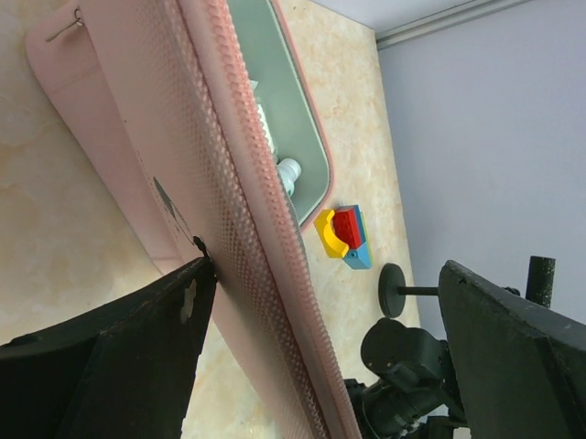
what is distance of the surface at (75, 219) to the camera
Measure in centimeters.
32.2 cm
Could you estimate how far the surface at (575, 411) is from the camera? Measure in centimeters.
6.3 cm
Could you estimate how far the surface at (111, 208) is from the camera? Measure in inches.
13.6 in
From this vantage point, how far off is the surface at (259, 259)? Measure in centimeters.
12.0 cm
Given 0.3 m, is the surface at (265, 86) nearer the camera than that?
No
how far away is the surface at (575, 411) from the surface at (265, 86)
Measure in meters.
0.446 m
